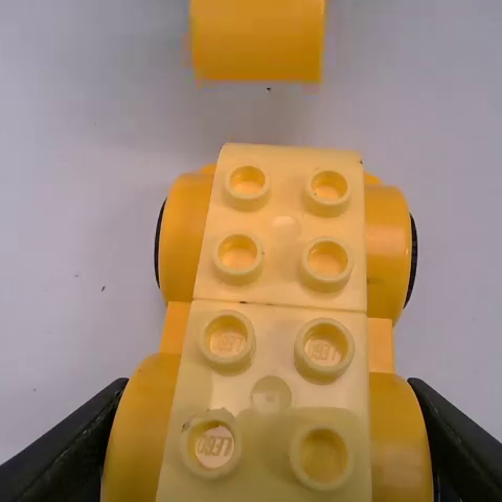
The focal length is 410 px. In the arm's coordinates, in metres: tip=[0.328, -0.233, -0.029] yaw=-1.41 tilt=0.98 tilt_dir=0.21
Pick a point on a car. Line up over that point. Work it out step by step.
Car: at (283, 251)
Where the gripper would land: (263, 403)
Offset right in the image ≈ 0.007 m
Offset up in the image ≈ 0.022 m
Image right, in the arm's axes = (cos(yaw), sin(yaw)) = (cos(-1.41), sin(-1.41)) = (0.160, -0.987)
Image up, in the arm's axes = (-sin(yaw), cos(yaw)) = (0.987, 0.160)
Move = offset right · image right + offset up · image up = 0.007 · (0.160, -0.987) + 0.022 · (0.987, 0.160) = (0.023, -0.003) m
Target = tip + move = (0.328, -0.233) + (0.023, -0.003) = (0.351, -0.236) m
Length of the move = √(0.023² + (-0.003)²) = 0.023 m
Lined up before moving (within 0.02 m)? 0.023 ≥ 0.02, so no
